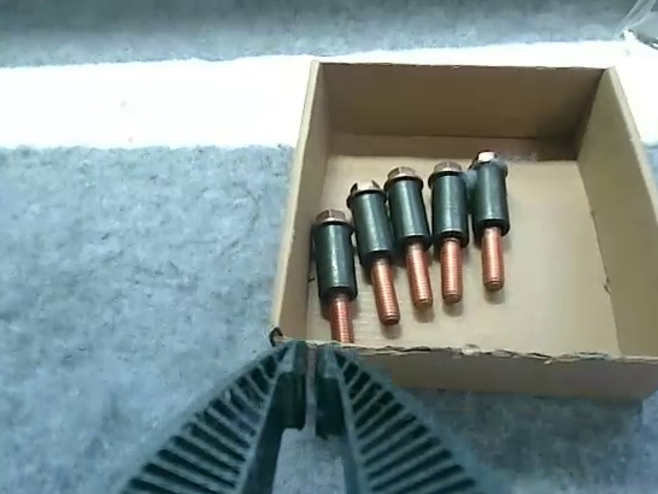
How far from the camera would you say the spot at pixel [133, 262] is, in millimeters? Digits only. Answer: 273
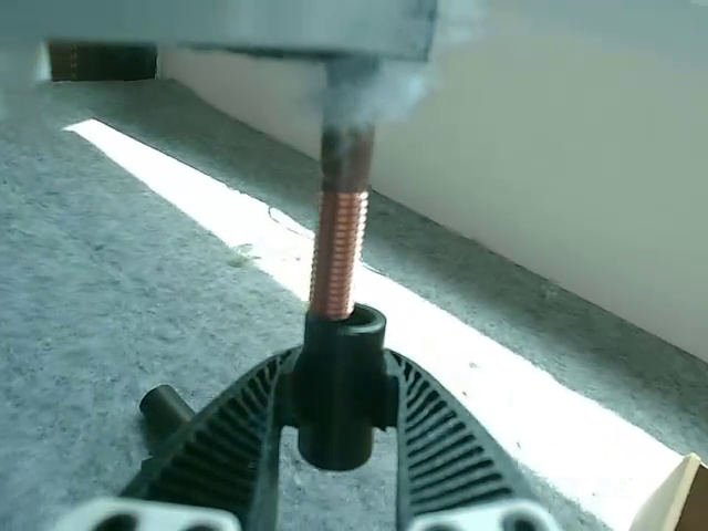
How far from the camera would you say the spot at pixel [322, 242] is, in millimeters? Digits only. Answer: 101
